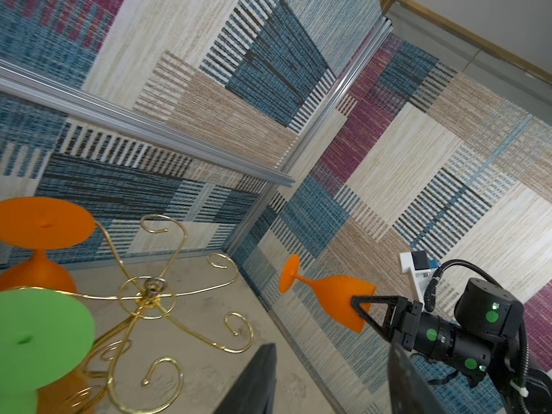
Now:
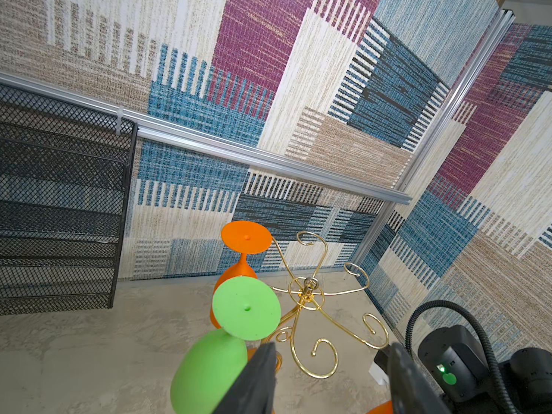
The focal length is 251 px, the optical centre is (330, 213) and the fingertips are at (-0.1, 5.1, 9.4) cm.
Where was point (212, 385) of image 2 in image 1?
out of view
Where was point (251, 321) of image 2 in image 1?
[32, 357]
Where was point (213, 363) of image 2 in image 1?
out of view
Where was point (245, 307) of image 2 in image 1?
[21, 338]
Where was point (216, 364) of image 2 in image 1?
out of view
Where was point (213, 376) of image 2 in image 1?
out of view
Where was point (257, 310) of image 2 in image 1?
[45, 340]
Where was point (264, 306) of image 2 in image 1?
[60, 332]
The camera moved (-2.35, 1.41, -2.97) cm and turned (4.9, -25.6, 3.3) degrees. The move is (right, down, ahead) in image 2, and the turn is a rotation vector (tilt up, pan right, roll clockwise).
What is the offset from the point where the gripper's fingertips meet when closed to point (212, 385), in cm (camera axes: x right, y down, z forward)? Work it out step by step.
Same point in image 1: out of view, so can't triangulate
Depth ~ 28.6 cm
Right of the camera ~ -13.4 cm
Down from the camera ~ 18.4 cm
Offset = (right, down, depth) - fingertips = (-13.4, 18.4, 28.6) - (-0.1, 5.1, 9.4) = (-13.3, 13.3, 19.2) cm
Between the fingers? no
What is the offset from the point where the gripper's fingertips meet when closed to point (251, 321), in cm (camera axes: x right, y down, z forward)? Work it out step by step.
Same point in image 1: (32, 357)
Lens distortion: small
Corrected for the turn = (32, 357) rotated by (-4.9, 25.6, -3.3) degrees = (216, 348)
Parallax in x = 216 - 251 = -35 px
Pixels from centre = 216 - 330 = -114 px
Depth = (focal length * move right - pixels from centre * move ahead) / parallax = (251 * (-2.35) - (-114) * (-2.97)) / (-35) = (-589.85 - 338.58) / (-35) = -928.43 / (-35) = 26.5 cm
Right of the camera ~ -8.3 cm
Down from the camera ~ 10.7 cm
Offset = (right, down, depth) - fingertips = (-8.3, 10.7, 26.5) - (-0.1, 5.1, 9.4) = (-8.2, 5.6, 17.1) cm
Between the fingers? no
